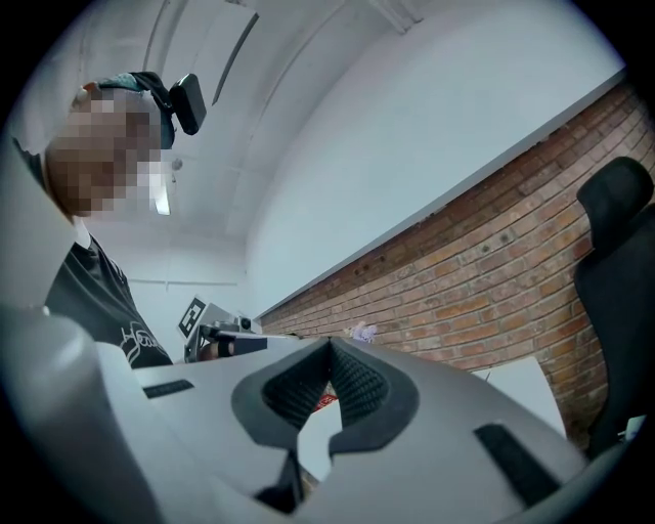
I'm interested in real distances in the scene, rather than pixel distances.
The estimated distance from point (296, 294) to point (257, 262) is 1.3 m.
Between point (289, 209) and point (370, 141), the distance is 1.0 m.
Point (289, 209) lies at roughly 1.5 m from the camera.
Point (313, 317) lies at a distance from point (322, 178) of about 1.1 m.
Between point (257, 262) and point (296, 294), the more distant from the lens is point (257, 262).
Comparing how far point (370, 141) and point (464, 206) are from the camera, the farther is point (370, 141).
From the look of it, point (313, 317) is 1.3 m from the camera.
